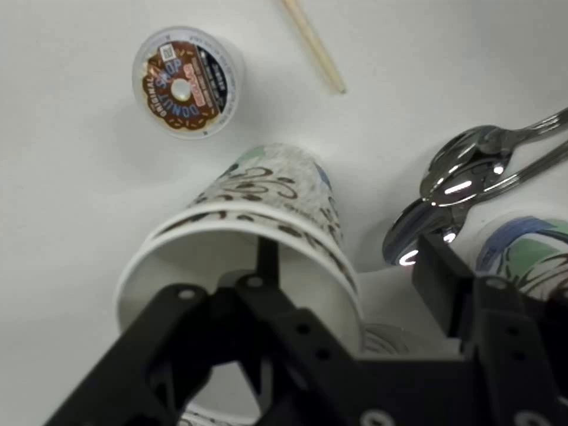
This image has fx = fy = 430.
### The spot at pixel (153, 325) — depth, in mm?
~102 mm

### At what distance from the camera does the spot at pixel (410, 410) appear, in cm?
~8.1 cm

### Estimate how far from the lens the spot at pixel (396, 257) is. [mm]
~247 mm

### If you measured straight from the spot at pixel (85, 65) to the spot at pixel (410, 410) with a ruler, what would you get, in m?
~0.241 m

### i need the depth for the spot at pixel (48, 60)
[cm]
~24.2 cm

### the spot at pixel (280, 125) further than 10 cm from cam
yep

